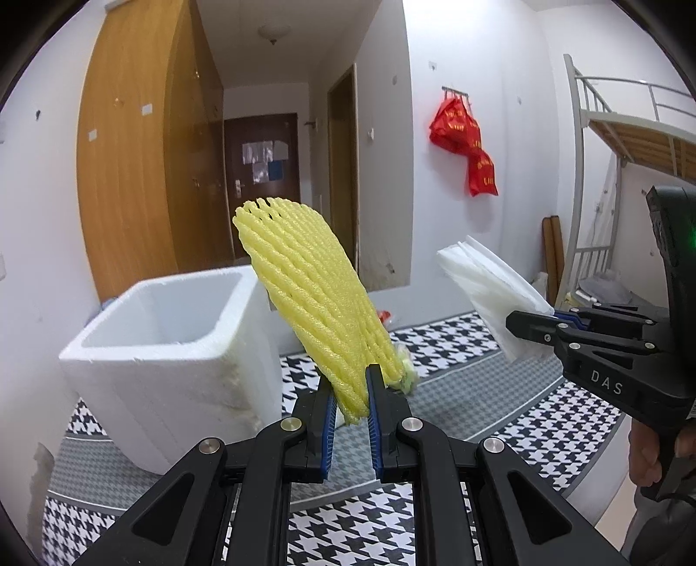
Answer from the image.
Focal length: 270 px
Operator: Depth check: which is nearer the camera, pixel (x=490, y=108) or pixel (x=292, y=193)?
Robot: Pixel (x=490, y=108).
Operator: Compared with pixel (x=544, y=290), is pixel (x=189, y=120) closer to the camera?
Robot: Yes.
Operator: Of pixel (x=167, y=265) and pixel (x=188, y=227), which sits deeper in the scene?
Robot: Pixel (x=188, y=227).
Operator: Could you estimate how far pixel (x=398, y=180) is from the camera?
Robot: 1.44 meters.
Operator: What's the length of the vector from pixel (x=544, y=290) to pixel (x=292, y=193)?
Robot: 3.33 meters.
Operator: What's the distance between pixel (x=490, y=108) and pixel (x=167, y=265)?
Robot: 2.13 meters.
